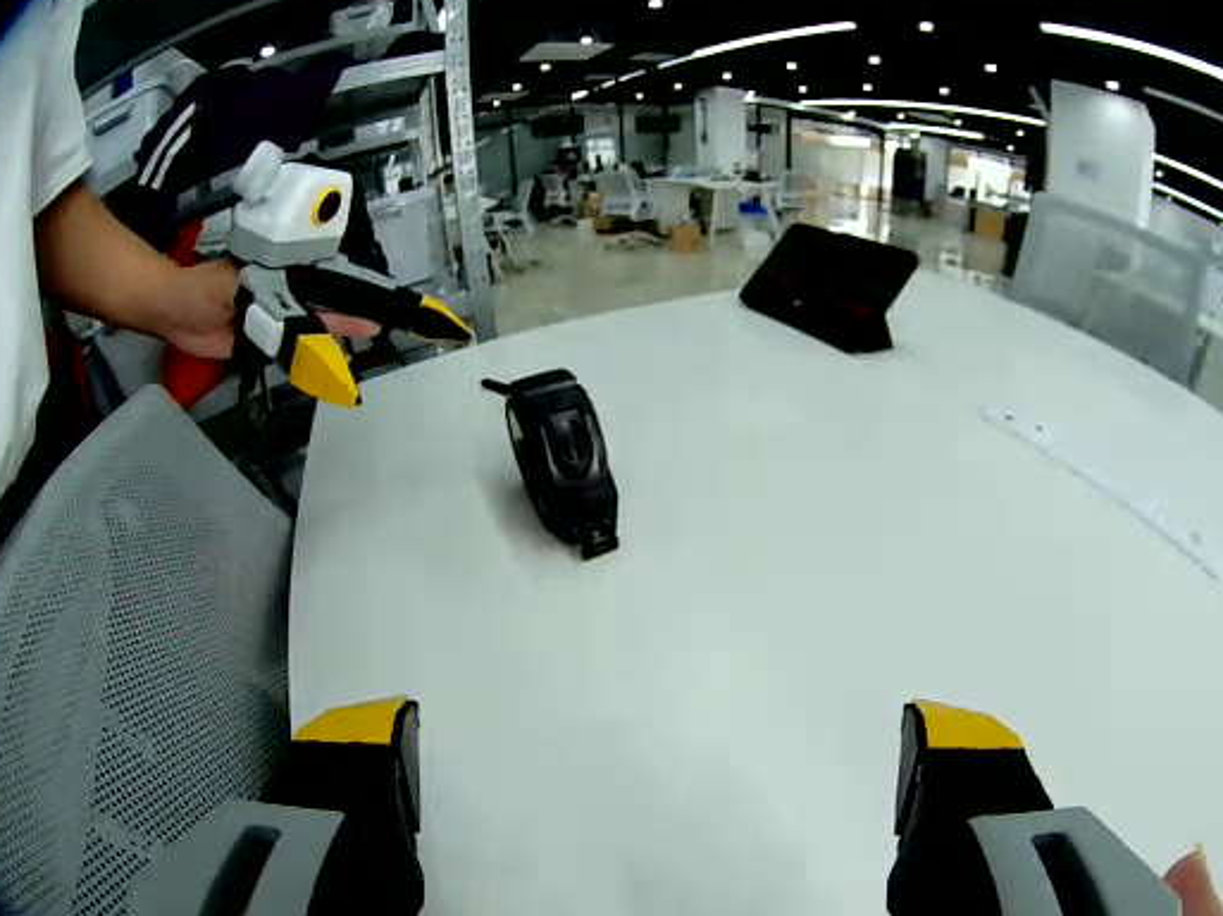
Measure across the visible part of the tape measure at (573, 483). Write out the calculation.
Real size ~ 10.9 cm
Edge pixels: (531, 378), (603, 555)
Size in pixels = sqrt((603 - 531)**2 + (555 - 378)**2) = 191 px
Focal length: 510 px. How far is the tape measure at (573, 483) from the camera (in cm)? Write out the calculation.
Distance from the camera = focal length * real size / size in pixels = 510 * 10.9 / 191 = 29.1 cm
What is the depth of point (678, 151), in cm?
499.6
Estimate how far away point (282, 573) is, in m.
0.281
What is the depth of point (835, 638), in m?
0.228
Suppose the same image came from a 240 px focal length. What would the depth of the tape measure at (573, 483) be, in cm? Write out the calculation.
Distance from the camera = focal length * real size / size in pixels = 240 * 10.9 / 191 = 13.7 cm
